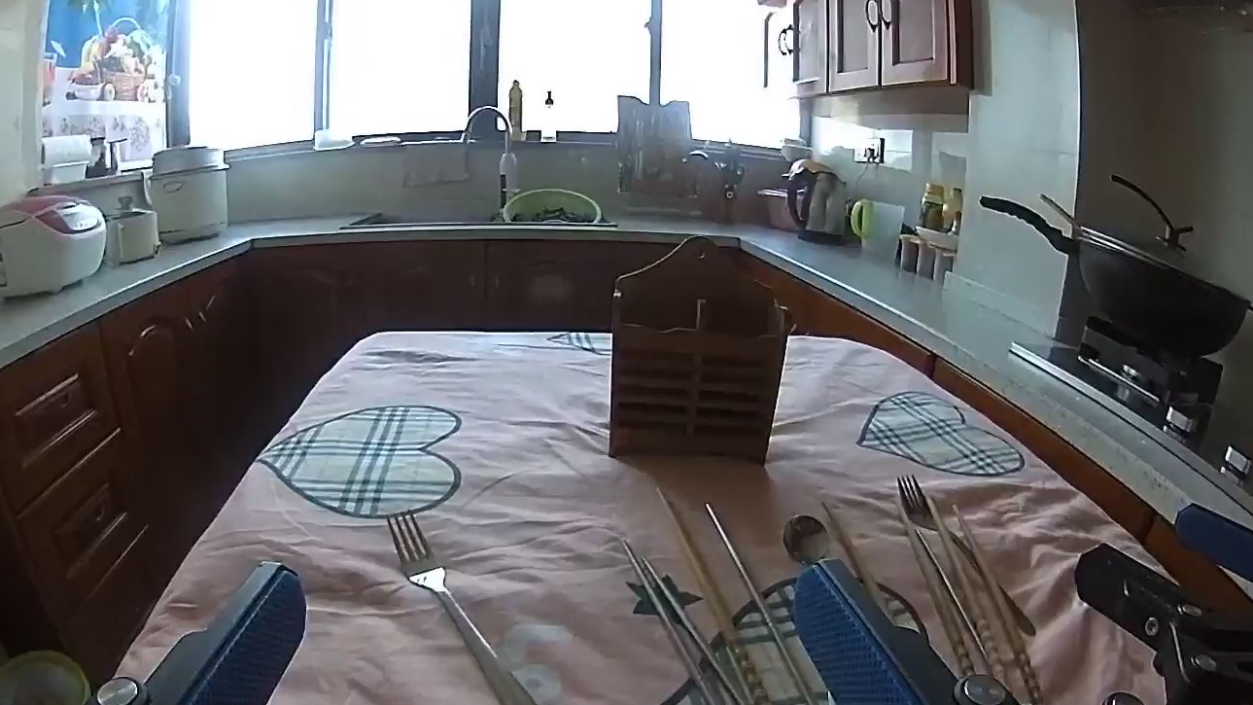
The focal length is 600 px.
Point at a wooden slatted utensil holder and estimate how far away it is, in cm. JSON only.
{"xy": [699, 335], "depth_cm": 47.1}
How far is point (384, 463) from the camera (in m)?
0.481
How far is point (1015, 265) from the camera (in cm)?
87.2
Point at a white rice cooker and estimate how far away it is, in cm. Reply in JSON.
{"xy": [187, 186], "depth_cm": 150.0}
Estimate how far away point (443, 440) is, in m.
0.524
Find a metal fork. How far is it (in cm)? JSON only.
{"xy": [413, 550], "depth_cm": 37.8}
